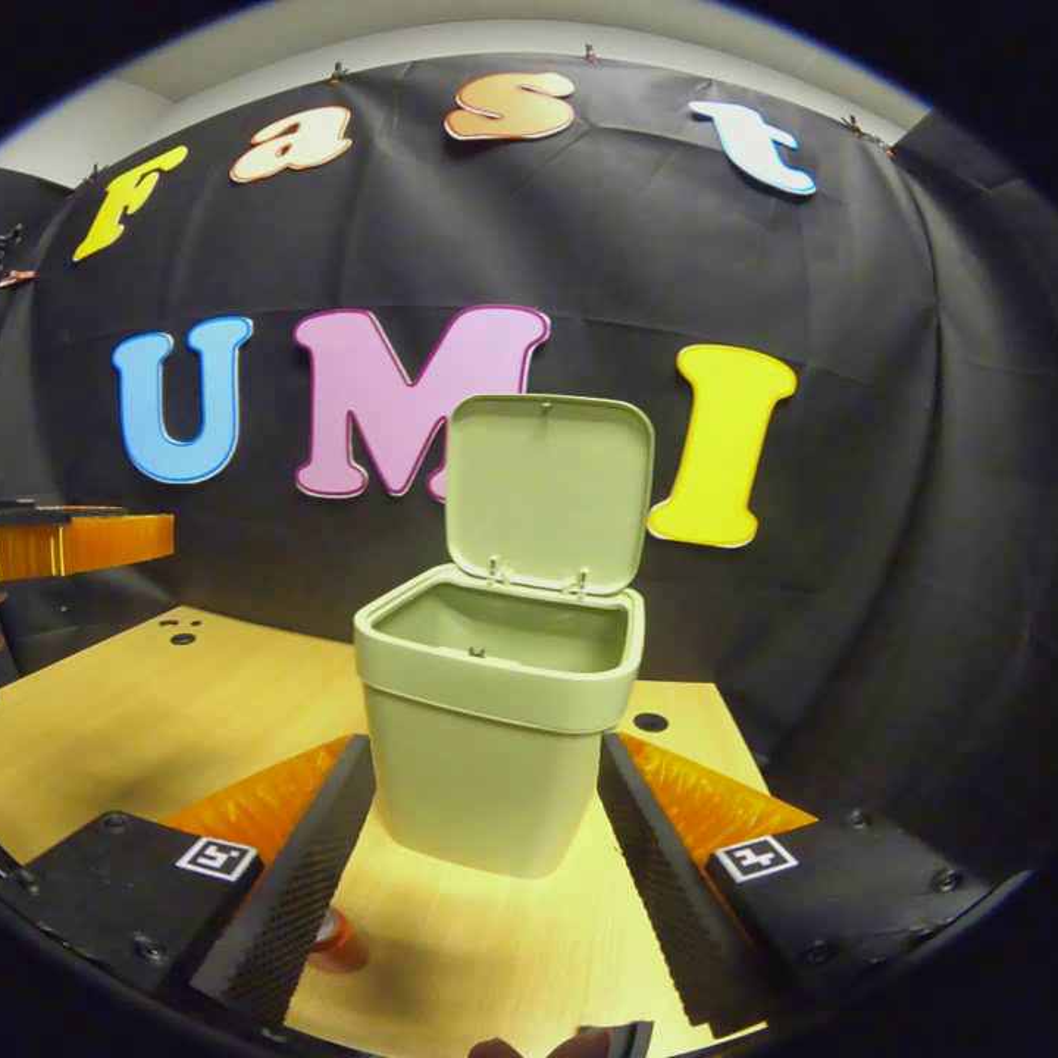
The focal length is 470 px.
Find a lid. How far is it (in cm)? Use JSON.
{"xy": [548, 453], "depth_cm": 43.0}
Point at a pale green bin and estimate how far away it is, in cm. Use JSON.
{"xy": [503, 641], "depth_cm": 50.8}
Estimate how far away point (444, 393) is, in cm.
58.2
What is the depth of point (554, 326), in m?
0.531
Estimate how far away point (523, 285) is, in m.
0.518
